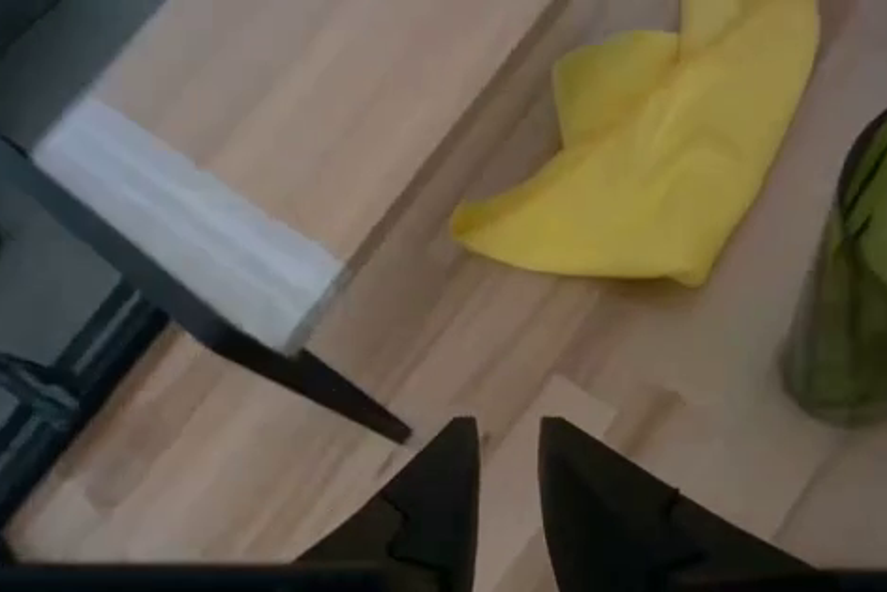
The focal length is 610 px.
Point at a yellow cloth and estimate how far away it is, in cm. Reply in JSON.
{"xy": [675, 102], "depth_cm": 33.4}
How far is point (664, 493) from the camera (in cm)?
7.5
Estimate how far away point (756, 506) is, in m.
0.30
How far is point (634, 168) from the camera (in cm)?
33.3
